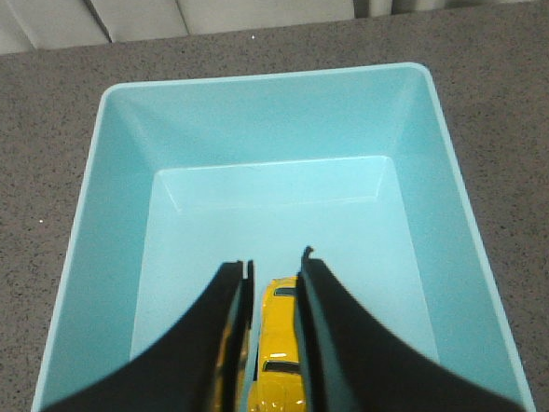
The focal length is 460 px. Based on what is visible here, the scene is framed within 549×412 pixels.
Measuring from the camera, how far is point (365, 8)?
0.52 m

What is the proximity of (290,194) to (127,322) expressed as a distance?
0.17 m

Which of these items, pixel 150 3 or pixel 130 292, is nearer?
pixel 130 292

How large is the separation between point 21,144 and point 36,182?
5.2cm

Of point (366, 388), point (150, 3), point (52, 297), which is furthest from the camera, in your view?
point (150, 3)

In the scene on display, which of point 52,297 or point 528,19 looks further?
point 528,19

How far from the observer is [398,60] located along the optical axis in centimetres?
47.8

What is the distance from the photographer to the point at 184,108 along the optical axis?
0.35m

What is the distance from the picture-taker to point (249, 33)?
50.6cm

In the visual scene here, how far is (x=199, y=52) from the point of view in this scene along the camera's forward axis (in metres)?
0.49

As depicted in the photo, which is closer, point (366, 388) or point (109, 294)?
point (366, 388)

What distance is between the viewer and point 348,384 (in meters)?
0.07

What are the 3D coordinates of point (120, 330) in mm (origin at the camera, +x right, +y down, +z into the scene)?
(-108, 87, 327)

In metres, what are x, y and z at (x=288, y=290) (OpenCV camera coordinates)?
(0.010, 0.059, 0.322)

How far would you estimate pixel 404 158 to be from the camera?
14.90 inches

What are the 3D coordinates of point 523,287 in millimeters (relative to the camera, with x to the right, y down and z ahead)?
(187, 61, 351)

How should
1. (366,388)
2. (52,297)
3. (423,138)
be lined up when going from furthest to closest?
(52,297)
(423,138)
(366,388)

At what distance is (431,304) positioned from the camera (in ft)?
1.10

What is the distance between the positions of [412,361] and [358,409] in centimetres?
1.7

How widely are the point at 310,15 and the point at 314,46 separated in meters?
0.04

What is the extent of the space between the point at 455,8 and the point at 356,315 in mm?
526

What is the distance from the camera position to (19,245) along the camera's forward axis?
39.0cm

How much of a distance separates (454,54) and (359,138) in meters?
0.18
